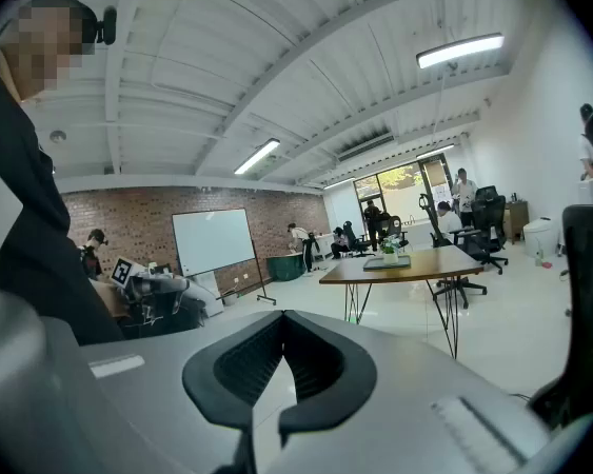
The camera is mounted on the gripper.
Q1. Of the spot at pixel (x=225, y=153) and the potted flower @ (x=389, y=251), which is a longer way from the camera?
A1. The spot at pixel (x=225, y=153).

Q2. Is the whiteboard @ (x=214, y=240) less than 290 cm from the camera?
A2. Yes.

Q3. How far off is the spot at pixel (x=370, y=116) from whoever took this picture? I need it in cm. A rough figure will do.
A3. 224 cm.

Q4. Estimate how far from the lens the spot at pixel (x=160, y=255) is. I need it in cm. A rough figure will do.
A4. 217 cm.

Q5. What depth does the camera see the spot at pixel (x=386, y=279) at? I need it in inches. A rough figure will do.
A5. 35 in.

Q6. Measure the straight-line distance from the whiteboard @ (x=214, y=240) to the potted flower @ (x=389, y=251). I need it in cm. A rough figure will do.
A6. 224 cm.

